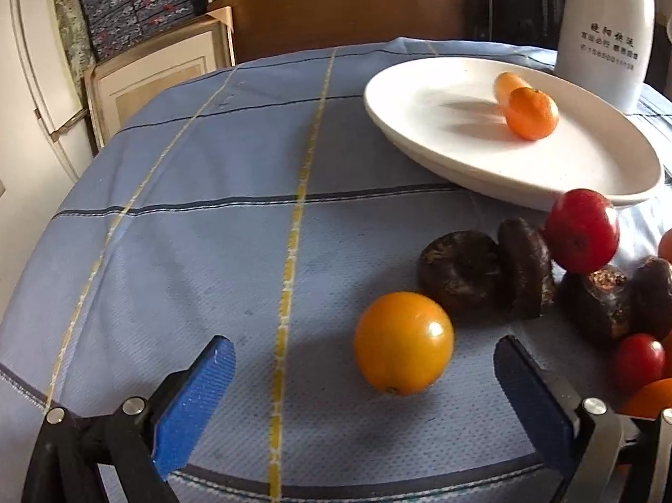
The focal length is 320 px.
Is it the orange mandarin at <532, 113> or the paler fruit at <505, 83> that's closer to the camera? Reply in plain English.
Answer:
The orange mandarin is in front.
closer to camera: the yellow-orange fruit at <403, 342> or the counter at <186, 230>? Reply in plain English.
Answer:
The yellow-orange fruit is the nearer one.
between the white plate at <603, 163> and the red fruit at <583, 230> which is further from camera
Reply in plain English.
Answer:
The white plate is deeper.
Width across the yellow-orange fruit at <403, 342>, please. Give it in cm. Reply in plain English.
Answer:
Something like 3.6 cm.
